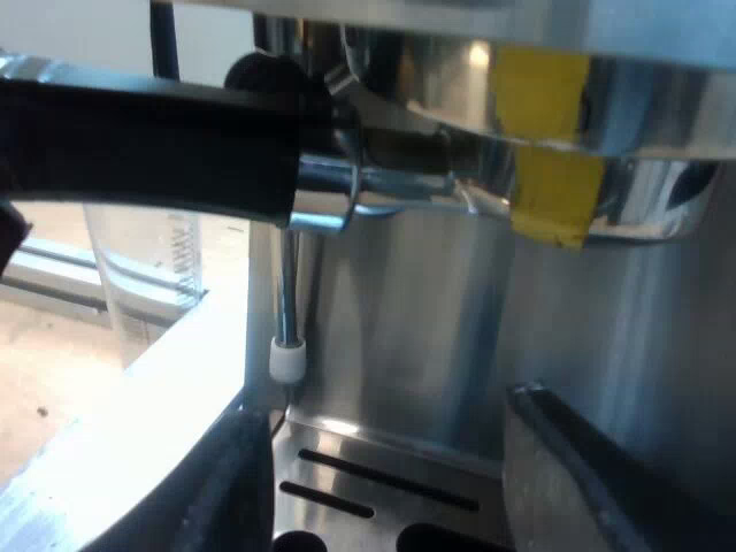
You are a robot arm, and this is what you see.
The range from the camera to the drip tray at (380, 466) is 25 cm.
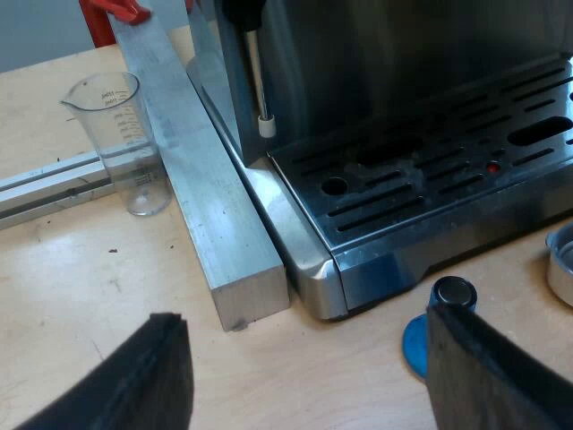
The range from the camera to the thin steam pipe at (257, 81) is 37 cm.
